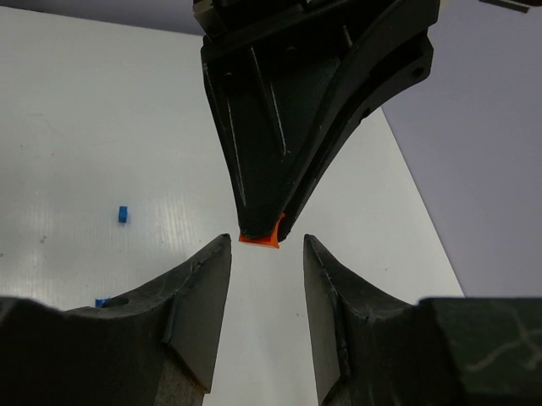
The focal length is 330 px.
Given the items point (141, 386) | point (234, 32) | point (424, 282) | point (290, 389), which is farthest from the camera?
point (424, 282)

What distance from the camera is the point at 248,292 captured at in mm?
438

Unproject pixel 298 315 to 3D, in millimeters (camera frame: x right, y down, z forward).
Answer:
(28, 154, 448)

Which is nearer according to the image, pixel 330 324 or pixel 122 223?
pixel 330 324

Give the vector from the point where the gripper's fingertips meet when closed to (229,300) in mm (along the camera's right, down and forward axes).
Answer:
(-56, 109, 276)

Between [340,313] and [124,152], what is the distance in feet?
1.538

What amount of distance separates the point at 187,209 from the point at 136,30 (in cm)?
35.9

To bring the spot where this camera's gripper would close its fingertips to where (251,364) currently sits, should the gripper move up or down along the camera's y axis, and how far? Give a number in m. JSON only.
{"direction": "down", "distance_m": 0.179}

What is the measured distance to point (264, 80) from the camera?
0.141 m

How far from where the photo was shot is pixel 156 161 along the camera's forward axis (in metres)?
0.478

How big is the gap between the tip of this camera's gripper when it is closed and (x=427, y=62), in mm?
117

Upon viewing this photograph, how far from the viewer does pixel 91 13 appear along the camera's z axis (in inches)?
22.65

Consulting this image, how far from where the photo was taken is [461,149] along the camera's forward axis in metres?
0.566

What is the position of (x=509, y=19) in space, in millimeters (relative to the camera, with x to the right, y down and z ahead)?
(344, -271, 489)

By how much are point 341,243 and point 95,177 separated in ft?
1.206

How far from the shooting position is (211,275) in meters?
0.107

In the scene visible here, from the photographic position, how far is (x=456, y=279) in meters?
0.578

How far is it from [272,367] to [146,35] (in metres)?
0.574

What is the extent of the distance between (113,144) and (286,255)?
29.2 cm

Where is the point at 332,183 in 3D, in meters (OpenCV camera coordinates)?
(0.095, -0.030, 0.578)

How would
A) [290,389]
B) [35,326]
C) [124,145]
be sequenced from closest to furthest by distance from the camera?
[35,326]
[290,389]
[124,145]

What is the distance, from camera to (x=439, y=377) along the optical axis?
0.099 ft

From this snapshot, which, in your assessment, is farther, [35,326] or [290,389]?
[290,389]

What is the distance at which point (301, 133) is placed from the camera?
136 millimetres

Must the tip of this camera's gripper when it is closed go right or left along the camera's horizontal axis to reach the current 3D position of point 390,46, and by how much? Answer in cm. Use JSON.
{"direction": "right", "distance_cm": 5.2}

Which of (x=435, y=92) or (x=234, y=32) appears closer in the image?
(x=234, y=32)

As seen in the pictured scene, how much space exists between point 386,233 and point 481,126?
9.07 inches
